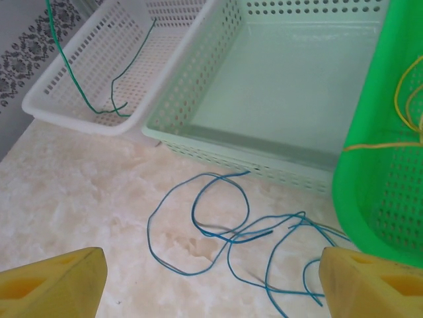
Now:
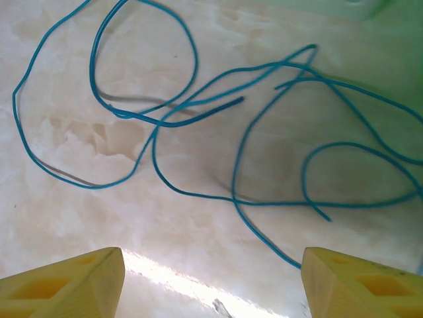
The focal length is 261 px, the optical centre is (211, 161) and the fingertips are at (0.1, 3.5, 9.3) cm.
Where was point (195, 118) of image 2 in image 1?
[247, 240]
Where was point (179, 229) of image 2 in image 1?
[233, 305]
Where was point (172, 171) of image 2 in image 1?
[232, 268]
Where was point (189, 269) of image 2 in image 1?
out of view
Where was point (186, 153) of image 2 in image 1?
[240, 258]
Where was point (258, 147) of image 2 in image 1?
[280, 258]
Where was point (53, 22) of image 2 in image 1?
[176, 184]
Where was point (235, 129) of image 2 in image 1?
[268, 247]
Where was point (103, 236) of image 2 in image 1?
[187, 307]
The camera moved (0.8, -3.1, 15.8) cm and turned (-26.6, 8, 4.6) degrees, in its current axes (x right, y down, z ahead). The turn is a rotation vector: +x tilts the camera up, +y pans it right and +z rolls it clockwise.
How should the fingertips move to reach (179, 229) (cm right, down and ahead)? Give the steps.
Same point in image 1: (233, 305)
Lens distortion: small
Without the rotation = (233, 305) rotated by (26.6, -8, -4.6) degrees = (201, 171)
Disparity in y = 171 − 229 = -58 px
Pixels from centre = 171 − 161 = 10 px
Depth = (focal length × move down − pixels from centre × move ahead) / disparity = (261 × (-3.1) − 10 × 15.8) / (-58) = (-809.1 − 158) / (-58) = -967.1 / (-58) = 16.7 cm
Right of the camera = (x − centre x) × depth / focal length = (179 − 211) × 16.7 / 261 = -2.0 cm
Down from the camera = (y − centre y) × depth / focal length = (229 − 161) × 16.7 / 261 = 4.4 cm
From the fingertips = (right, down, depth) − fingertips = (-2.0, 4.4, 16.7) − (0.1, 3.5, 9.3) = (-2.1, 0.9, 7.4) cm
Is that point where the fingertips would close? no
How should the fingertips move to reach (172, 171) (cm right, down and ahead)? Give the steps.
Same point in image 1: (232, 268)
Lens distortion: small
Without the rotation = (232, 268) rotated by (26.6, -8, -4.6) degrees = (198, 141)
Disparity in y = 141 − 171 = -30 px
Pixels from centre = 141 − 161 = -20 px
Depth = (focal length × move down − pixels from centre × move ahead) / disparity = (261 × (-3.1) − (-20) × 15.8) / (-30) = (-809.1 − (-316)) / (-30) = -493.1 / (-30) = 16.4 cm
Right of the camera = (x − centre x) × depth / focal length = (172 − 211) × 16.4 / 261 = -2.5 cm
Down from the camera = (y − centre y) × depth / focal length = (171 − 161) × 16.4 / 261 = 0.6 cm
From the fingertips = (right, down, depth) − fingertips = (-2.5, 0.6, 16.4) − (0.1, 3.5, 9.3) = (-2.6, -2.9, 7.1) cm
Is that point where the fingertips would close? no
